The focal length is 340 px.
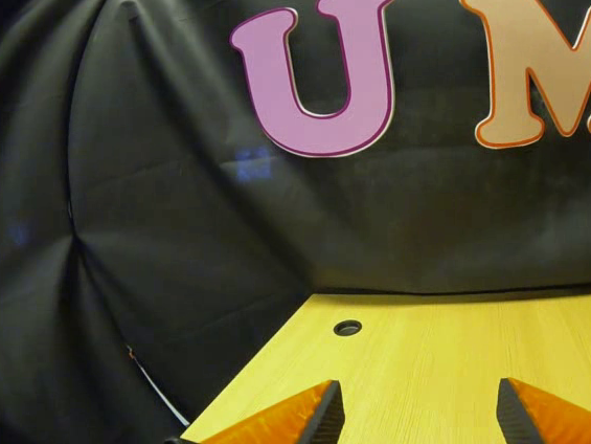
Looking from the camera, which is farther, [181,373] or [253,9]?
[181,373]

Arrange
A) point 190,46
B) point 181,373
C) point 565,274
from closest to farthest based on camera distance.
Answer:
point 565,274
point 190,46
point 181,373

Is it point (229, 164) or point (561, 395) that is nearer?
point (561, 395)

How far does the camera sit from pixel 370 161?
48.5cm

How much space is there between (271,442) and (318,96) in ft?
1.542

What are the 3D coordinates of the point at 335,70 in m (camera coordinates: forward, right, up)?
(0.436, 0.039, 0.244)

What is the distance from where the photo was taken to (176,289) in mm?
603

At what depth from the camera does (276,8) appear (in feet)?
1.433

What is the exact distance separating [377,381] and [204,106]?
55.8 cm

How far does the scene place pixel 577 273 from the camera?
0.401 m

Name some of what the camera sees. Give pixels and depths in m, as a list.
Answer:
- wooden table [423, 349]: 0.428 m

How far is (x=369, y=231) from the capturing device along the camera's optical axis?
1.762 ft

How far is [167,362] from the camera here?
1.996 ft

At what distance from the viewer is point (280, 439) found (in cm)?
9.5

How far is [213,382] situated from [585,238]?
0.785 meters

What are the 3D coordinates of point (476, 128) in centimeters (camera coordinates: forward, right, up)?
(40.8, 24.6, 15.8)

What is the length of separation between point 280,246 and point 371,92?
342 mm

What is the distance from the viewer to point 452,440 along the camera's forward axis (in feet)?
0.832
